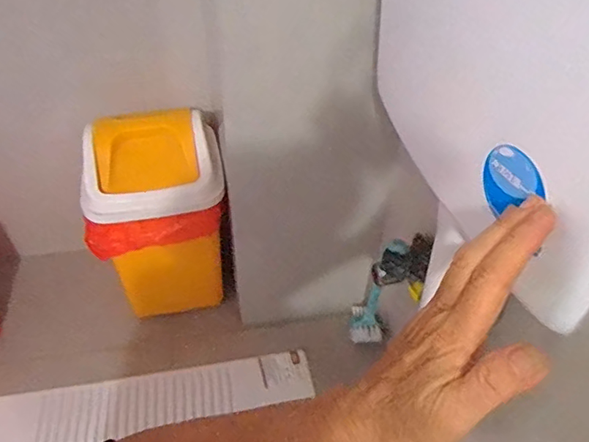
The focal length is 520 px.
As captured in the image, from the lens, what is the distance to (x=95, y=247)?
32.41 inches

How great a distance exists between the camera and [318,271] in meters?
0.940

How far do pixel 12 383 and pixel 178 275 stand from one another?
1.128 ft

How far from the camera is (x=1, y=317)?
3.078 ft

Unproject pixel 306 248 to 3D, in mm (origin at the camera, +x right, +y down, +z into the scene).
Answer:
(21, 48, 916)

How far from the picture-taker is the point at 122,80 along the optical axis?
95.6 centimetres

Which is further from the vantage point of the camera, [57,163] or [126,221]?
[57,163]

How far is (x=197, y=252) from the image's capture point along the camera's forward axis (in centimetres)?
96.0

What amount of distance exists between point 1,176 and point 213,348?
541 mm

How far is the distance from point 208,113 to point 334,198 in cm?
32.2

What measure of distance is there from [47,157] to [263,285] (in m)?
0.501

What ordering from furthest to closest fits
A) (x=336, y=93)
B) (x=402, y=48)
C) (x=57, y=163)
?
(x=57, y=163), (x=336, y=93), (x=402, y=48)

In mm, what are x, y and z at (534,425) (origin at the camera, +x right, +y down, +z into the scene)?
(326, 279, 729)

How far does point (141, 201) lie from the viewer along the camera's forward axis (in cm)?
76.0

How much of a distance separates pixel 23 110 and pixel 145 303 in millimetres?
416

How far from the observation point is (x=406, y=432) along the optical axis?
0.269 m

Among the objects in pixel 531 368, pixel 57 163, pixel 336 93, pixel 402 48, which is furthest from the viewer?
pixel 57 163

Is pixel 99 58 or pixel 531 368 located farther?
pixel 99 58

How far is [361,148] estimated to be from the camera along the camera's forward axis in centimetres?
77.6

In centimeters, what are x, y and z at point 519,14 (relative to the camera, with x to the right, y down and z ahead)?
(16.6, -15.3, 39.5)

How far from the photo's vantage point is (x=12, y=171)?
996mm

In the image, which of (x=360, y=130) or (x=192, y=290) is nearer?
(x=360, y=130)

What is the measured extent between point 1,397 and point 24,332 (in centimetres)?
13.8
